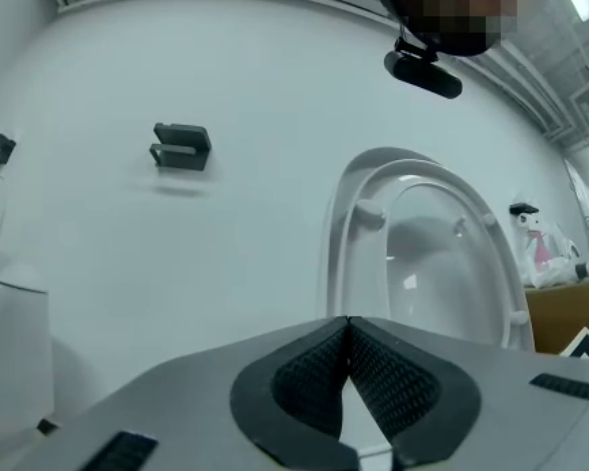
Q: Where along the depth axis is the raised toilet seat @ (x=367, y=213), counting from the camera?
[A] 274 millimeters
[B] 151 millimeters
A: A
Q: Find the depth of the point at (x=500, y=278).
[A] 141 millimeters
[B] 277 millimeters
A: B
Q: Which has more distance from the camera: the point at (x=390, y=284) or the point at (x=166, y=196)?
[A] the point at (x=390, y=284)
[B] the point at (x=166, y=196)
A: B
Q: Camera-to-point at (x=523, y=154) range?
[A] 2187 millimeters
[B] 531 millimeters
[C] 1077 millimeters
A: C
Q: Is the point at (x=295, y=230) out past 330 millimeters from the camera?
[A] No
[B] Yes
A: B
Q: distance from camera to the point at (x=468, y=178)?
[A] 341 millimeters
[B] 533 millimeters
[C] 1302 millimeters
[D] 833 millimeters
A: D
Q: What's the length of the vector from the raised toilet seat @ (x=367, y=213) to the point at (x=500, y=278)?
[A] 543 millimeters
[B] 324 millimeters
[C] 193 millimeters
[D] 115 millimeters
A: B
Q: What's the camera's distance to the point at (x=482, y=187)?
[A] 390 millimeters
[B] 840 millimeters
[C] 181 millimeters
A: B
